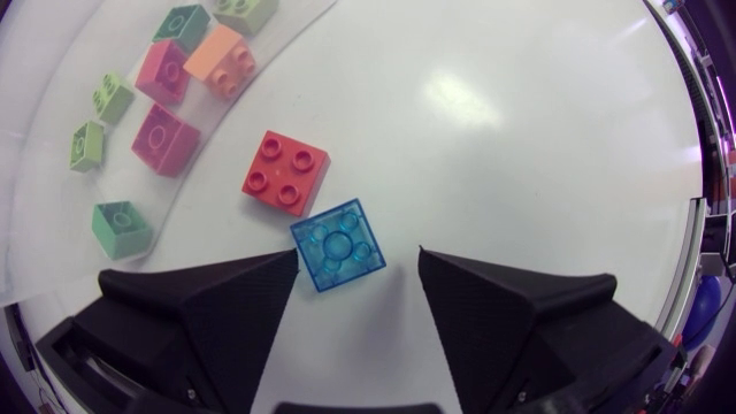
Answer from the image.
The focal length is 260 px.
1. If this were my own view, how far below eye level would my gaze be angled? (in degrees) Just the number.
87
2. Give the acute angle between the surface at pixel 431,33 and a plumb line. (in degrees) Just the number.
90
